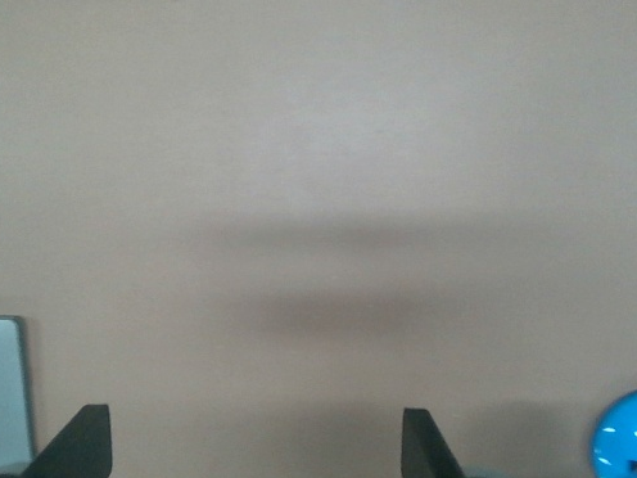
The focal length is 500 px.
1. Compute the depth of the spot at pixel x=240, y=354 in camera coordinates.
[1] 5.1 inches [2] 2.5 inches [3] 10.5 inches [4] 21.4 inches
4
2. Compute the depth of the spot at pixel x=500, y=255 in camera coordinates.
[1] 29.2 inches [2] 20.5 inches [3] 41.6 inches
2
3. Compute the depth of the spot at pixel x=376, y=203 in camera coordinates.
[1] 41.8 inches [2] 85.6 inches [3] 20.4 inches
3
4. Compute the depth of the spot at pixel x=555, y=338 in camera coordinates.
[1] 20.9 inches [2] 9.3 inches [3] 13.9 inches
1
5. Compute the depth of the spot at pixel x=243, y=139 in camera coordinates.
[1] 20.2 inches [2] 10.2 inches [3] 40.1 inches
1
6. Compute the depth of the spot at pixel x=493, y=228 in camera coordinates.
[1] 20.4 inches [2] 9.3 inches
1
